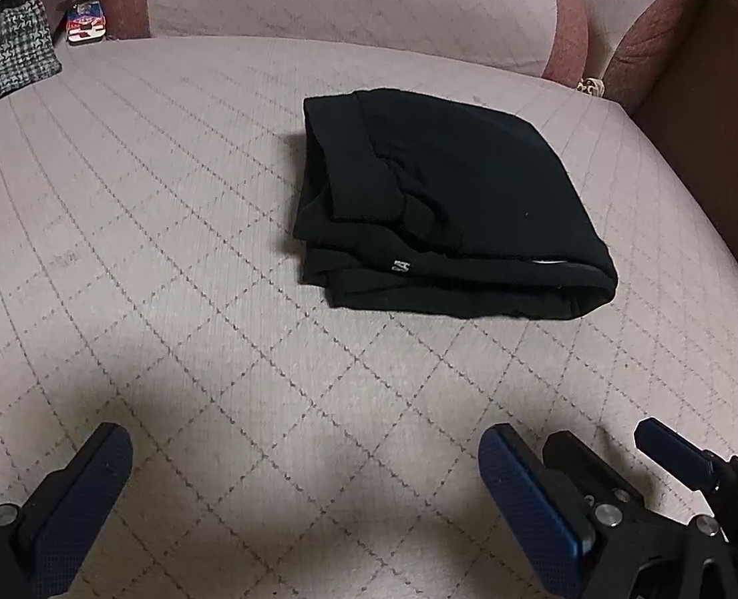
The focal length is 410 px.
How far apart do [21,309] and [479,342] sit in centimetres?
26.4

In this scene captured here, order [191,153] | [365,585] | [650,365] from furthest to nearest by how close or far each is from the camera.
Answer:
[191,153]
[650,365]
[365,585]

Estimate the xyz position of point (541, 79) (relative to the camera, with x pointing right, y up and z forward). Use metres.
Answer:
(0.300, 0.360, 0.570)

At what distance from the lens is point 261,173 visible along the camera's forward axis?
0.895 feet

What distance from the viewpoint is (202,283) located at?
0.689 feet

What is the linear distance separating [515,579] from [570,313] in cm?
16.5

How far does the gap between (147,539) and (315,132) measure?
9.29 inches

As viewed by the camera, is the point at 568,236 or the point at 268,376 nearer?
the point at 268,376

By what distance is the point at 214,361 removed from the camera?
0.606ft

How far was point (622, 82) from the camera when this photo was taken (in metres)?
0.576

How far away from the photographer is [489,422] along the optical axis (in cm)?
19.7

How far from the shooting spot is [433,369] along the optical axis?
210mm

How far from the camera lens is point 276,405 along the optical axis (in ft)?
0.587

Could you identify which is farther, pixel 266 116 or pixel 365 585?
pixel 266 116

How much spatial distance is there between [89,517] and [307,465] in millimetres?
106

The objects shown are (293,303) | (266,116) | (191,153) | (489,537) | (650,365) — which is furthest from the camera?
(266,116)

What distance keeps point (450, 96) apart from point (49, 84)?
465mm

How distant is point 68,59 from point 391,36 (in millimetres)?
452

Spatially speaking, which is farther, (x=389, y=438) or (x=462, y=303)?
(x=462, y=303)

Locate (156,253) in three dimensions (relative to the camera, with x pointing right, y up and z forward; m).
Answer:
(-0.122, 0.027, 0.215)

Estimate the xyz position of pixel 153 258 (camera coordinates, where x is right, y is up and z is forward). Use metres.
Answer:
(-0.123, 0.024, 0.212)

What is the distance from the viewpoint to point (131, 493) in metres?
0.137

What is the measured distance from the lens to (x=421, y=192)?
21.2 cm
